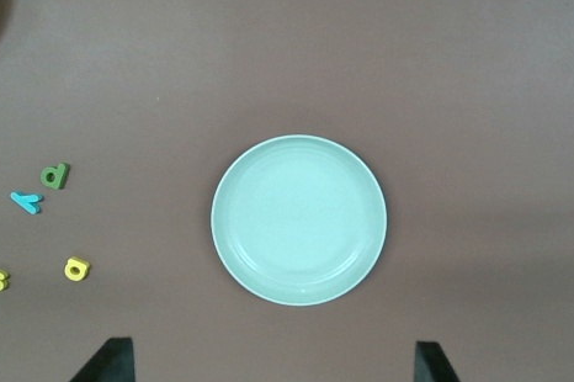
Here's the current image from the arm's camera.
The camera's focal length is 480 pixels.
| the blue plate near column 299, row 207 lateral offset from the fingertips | Right: 0.1 inches. |
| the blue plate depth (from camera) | 22.0 inches. |
